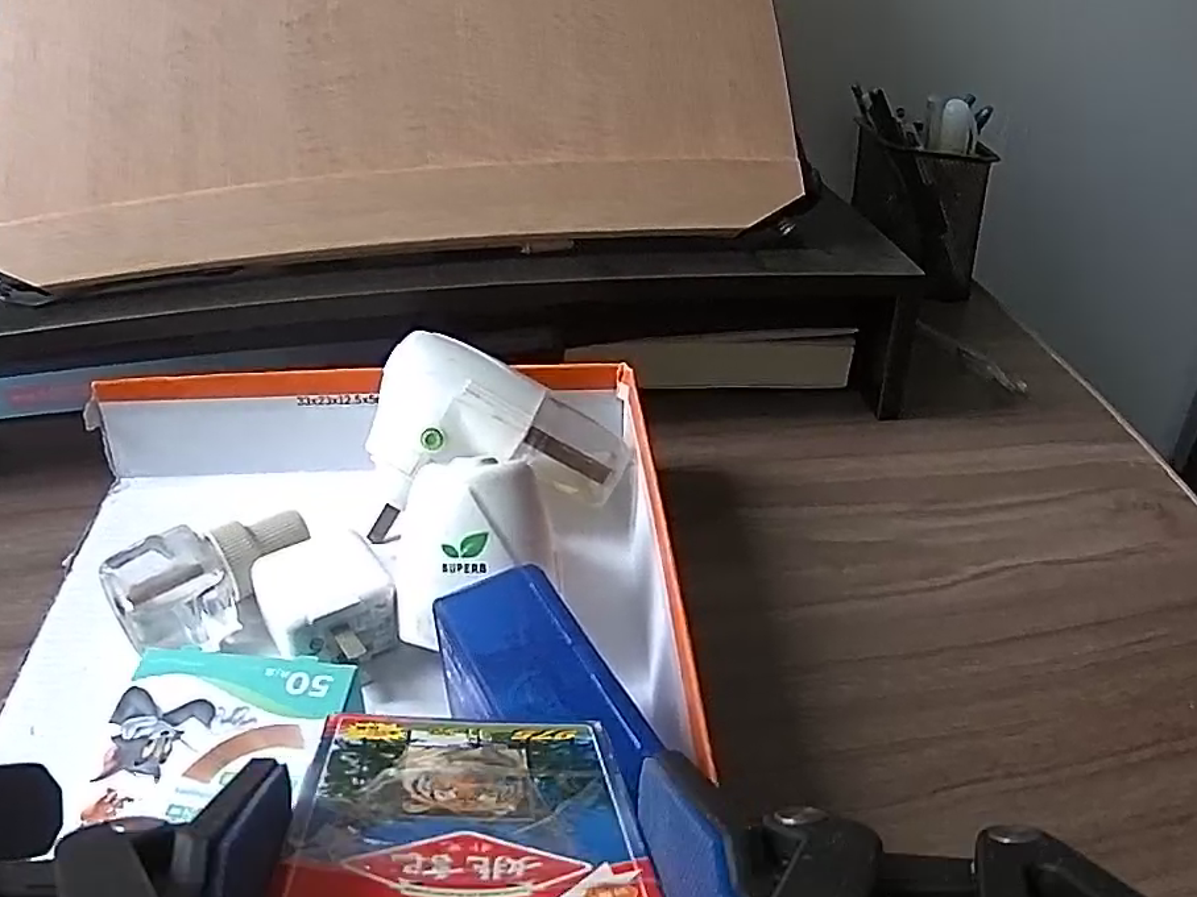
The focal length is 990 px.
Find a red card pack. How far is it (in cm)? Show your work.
Pixel: (464, 887)
Endpoints: (275, 878), (655, 883)
Apparent span = sqrt((655 - 275)^2 + (883 - 878)^2) = 380 px
Real span: about 4.7 cm
Depth = focal length * real span / apparent span = 990 * 4.7 / 380 = 12.2 cm
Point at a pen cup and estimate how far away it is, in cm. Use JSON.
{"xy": [926, 198], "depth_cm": 51.0}
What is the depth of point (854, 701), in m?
0.30
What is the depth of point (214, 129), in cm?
41.5
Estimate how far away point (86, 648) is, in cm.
34.1
